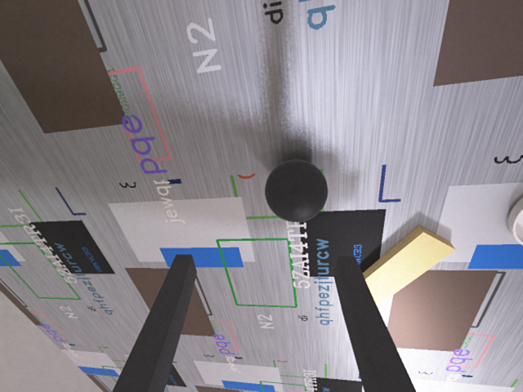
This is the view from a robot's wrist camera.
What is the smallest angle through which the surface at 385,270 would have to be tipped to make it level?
1°.
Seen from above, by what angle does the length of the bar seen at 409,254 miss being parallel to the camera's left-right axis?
63°.
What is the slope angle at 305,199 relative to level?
23°.
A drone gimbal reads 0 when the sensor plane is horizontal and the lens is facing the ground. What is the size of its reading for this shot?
33°.
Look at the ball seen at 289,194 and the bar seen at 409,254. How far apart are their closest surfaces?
8cm.
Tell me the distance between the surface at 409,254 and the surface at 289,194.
13cm.
